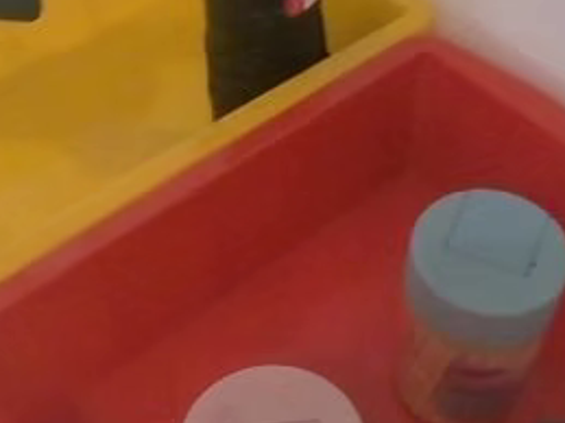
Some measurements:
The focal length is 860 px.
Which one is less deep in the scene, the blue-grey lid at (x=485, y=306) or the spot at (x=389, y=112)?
the blue-grey lid at (x=485, y=306)
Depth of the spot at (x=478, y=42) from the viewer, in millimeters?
365 mm
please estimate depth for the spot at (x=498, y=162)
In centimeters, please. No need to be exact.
34 cm
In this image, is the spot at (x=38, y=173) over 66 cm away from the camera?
no
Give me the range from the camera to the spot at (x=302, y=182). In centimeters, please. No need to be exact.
34 cm
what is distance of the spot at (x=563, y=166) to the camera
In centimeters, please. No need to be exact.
32 cm
